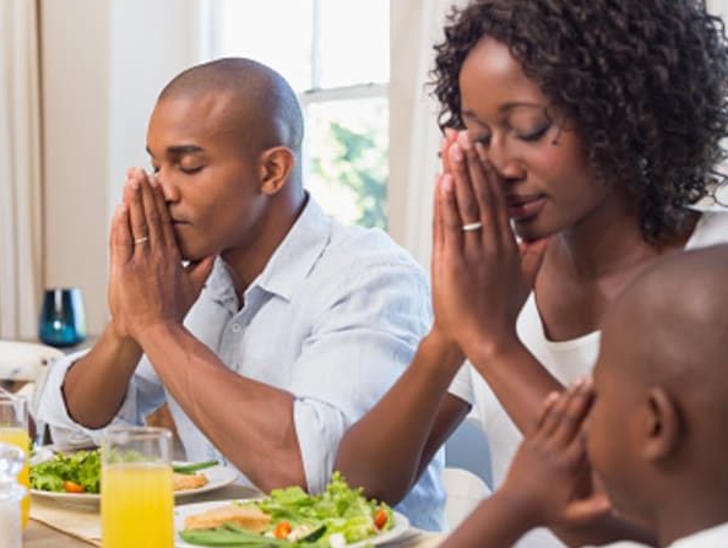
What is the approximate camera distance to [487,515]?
3.52ft

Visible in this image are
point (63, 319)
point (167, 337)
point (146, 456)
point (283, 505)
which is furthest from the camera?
point (63, 319)

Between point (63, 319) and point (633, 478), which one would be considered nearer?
point (633, 478)

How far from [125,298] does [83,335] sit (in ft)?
7.22

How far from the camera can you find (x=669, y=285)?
0.93 metres

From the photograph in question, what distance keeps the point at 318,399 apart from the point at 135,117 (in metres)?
2.73

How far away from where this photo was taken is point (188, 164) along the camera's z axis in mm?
2003

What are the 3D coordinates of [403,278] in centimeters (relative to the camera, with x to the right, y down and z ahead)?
(7, 1, 204)

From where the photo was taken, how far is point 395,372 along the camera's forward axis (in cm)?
190

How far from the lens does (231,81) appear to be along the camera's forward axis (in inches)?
80.4

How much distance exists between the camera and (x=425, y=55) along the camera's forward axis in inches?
127

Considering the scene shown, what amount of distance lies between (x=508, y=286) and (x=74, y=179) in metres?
3.23

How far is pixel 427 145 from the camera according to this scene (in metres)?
3.21

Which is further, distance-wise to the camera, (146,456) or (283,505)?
(283,505)

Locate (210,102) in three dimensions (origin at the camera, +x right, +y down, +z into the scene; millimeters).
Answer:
(-253, -283, 2004)

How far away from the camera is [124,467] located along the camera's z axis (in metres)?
1.25

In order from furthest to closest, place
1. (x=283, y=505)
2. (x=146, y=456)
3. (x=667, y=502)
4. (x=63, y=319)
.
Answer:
(x=63, y=319) > (x=283, y=505) > (x=146, y=456) > (x=667, y=502)

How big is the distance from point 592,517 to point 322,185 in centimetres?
304

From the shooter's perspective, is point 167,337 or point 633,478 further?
point 167,337

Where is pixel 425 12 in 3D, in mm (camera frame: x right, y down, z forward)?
(164, -694, 3235)

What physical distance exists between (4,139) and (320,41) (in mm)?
1372

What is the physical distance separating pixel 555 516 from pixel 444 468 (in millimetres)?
1138

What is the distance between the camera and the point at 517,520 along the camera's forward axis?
1074mm
